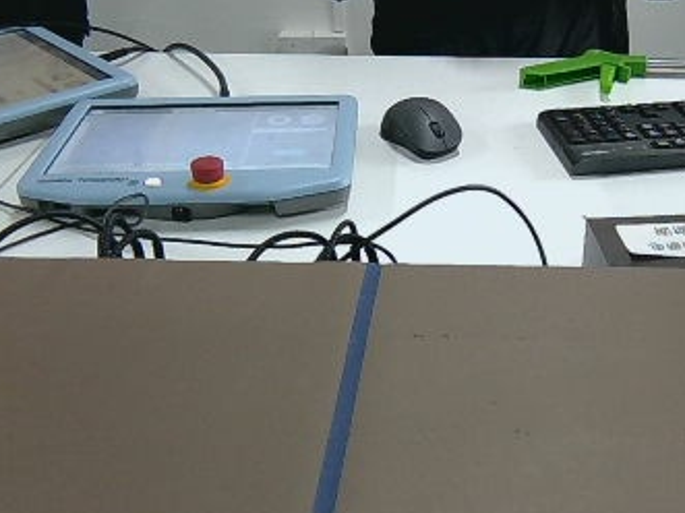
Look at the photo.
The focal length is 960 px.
Q: Looking at this photo, is the spot at pixel (x=398, y=48) or the spot at pixel (x=464, y=451) farther from where the picture was taken?
A: spot at pixel (x=398, y=48)
Q: Could you figure out which of the spot at pixel (x=34, y=433) and the spot at pixel (x=232, y=212) is farther away?
A: spot at pixel (x=232, y=212)
Q: How far into the scene is the spot at pixel (x=228, y=423), counting from the camera, in centimetres? Digits only.
A: 48.5
Q: Distance of the spot at pixel (x=557, y=67) from the lens, in centimetres? Digits only.
A: 113.6
Q: What distance separates the spot at pixel (x=667, y=402) from the camera, in centimetres? Digits only.
A: 47.4
Q: In the actual world, the spot at pixel (x=228, y=423) is how far from the spot at pixel (x=232, y=212), in centimetres? Digits only.
A: 41.4
